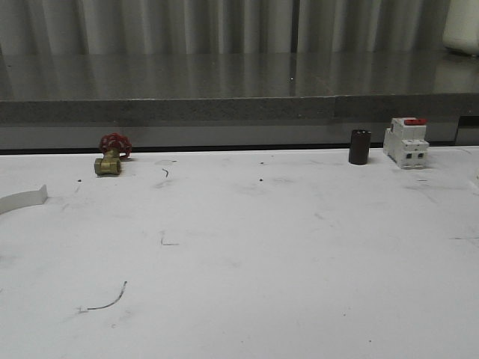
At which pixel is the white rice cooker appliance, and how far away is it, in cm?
(461, 31), 101.3 cm
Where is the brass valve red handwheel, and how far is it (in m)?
(116, 148), 0.602 m
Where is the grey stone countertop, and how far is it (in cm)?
(37, 89), 128.2 cm
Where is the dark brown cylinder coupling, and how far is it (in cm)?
(359, 148), 57.8 cm
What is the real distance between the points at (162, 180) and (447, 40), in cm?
98.2
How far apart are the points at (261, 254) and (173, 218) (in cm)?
13.0
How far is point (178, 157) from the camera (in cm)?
63.6
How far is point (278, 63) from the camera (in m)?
1.223
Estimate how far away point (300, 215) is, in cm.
45.6
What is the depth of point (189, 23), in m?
1.179
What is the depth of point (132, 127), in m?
0.650
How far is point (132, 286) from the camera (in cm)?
34.3
